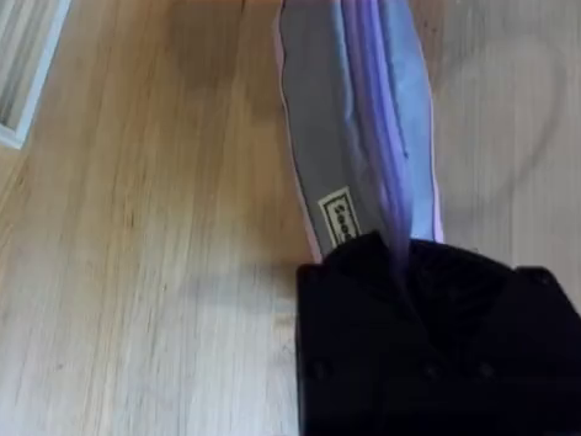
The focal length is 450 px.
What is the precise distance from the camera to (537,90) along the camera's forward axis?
28.6 centimetres

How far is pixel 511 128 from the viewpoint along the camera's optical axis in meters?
0.283

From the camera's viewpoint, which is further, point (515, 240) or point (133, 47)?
point (133, 47)

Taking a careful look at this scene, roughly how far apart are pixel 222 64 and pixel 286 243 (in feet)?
0.435

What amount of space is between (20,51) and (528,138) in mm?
349

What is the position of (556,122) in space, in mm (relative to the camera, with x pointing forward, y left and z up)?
(281, -166, 59)

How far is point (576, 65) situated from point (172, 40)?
0.879ft

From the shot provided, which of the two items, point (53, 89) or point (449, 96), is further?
point (53, 89)

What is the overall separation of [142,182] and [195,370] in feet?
0.415

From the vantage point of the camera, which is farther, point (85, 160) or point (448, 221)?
point (85, 160)

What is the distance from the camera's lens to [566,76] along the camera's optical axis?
0.286 meters

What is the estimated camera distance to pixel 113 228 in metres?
0.296

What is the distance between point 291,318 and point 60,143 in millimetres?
200

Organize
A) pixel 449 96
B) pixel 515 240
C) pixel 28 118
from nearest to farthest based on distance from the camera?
1. pixel 515 240
2. pixel 449 96
3. pixel 28 118

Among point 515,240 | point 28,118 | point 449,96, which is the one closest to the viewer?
point 515,240

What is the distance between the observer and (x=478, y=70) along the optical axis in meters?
0.292

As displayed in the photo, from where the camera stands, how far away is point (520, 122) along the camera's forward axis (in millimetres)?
283

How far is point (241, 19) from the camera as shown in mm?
316

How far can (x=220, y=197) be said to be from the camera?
29.3 centimetres

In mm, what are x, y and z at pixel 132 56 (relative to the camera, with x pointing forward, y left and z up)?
(319, 112, 115)

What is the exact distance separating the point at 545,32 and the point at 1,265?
38.9cm

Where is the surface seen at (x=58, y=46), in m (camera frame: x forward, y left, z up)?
(0.327, 0.169, 0.125)

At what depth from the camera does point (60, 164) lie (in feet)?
1.012
